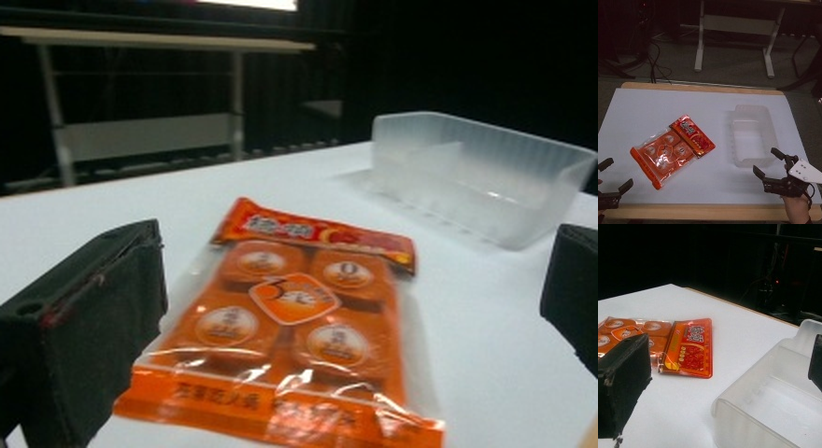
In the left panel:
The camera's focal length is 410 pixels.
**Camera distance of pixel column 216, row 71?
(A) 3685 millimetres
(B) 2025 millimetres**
(B) 2025 millimetres

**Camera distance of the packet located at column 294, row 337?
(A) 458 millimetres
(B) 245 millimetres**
(B) 245 millimetres

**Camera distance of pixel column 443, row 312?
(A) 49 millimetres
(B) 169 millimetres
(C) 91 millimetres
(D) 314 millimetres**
(D) 314 millimetres

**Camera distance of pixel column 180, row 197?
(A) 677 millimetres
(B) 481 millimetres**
(B) 481 millimetres

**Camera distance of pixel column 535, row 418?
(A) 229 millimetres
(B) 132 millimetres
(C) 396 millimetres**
(A) 229 millimetres

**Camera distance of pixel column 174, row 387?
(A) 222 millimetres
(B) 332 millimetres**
(A) 222 millimetres

